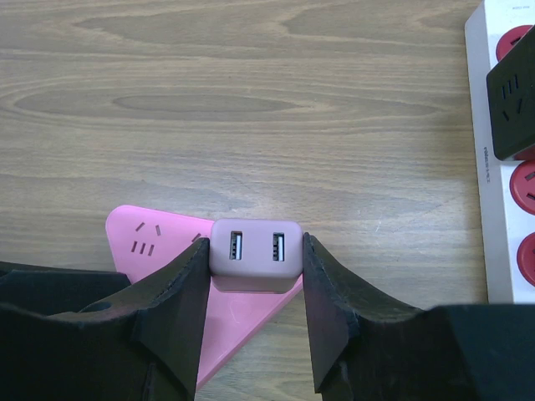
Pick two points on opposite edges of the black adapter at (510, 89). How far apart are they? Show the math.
True size ~ 6.1 cm
Opposite edges: (510, 50), (510, 159)
Apparent size = 159 - 50 = 109 px
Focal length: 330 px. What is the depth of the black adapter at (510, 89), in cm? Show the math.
Distance from the camera = focal length * true size / apparent size = 330 * 6.1 / 109 = 18.5 cm
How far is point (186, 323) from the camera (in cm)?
10.2
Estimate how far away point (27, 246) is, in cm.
26.9
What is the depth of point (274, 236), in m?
0.139
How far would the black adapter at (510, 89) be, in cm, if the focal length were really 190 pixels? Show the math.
Distance from the camera = focal length * true size / apparent size = 190 * 6.1 / 109 = 10.6 cm
